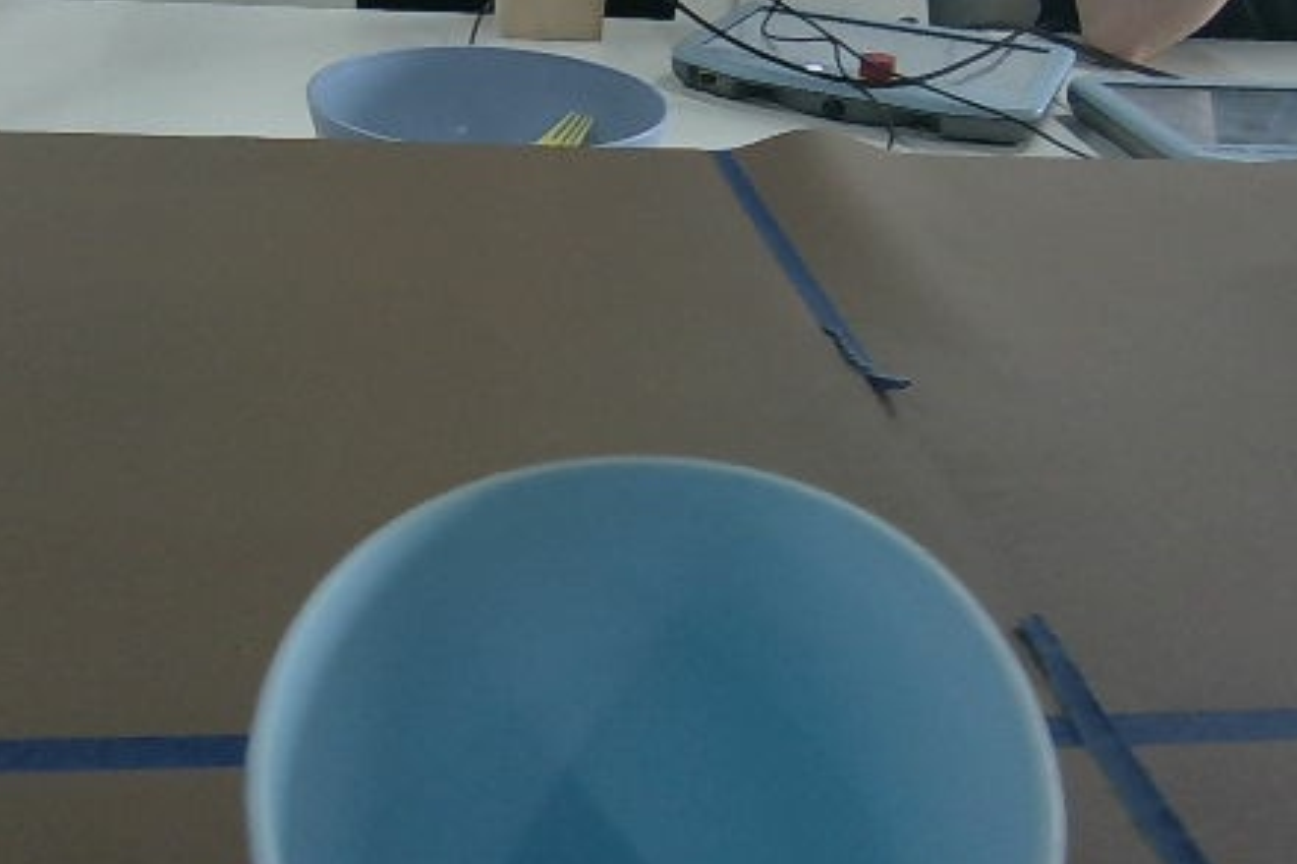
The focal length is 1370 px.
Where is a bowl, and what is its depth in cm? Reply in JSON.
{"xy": [414, 92], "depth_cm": 80.5}
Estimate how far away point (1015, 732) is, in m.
0.16
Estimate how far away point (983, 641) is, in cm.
16.3
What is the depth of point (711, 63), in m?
1.10
